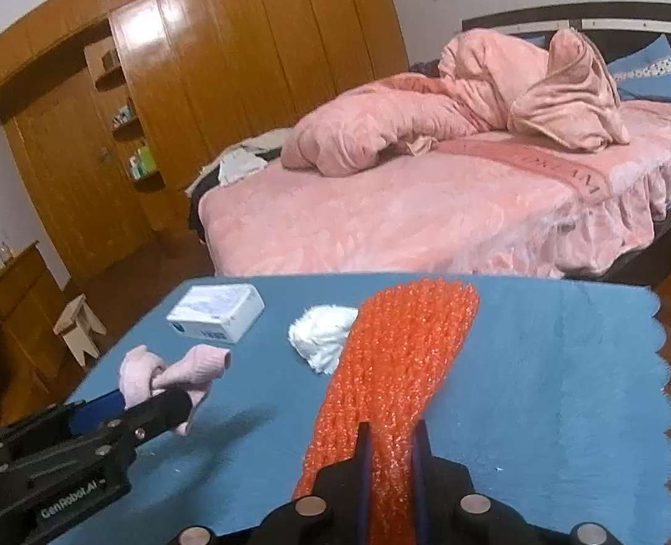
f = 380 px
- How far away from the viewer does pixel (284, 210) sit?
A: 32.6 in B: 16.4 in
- A
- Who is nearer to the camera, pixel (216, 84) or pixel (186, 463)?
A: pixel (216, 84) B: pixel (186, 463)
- B
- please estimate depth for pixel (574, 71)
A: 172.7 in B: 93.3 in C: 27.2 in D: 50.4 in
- C
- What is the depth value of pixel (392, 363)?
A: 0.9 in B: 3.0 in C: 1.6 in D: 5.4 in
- D
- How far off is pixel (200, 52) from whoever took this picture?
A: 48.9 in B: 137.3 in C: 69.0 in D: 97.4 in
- D
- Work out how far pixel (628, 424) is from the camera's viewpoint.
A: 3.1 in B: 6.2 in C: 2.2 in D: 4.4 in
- B
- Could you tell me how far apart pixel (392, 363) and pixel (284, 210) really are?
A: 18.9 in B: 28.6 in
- B
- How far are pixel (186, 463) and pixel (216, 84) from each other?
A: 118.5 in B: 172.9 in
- A
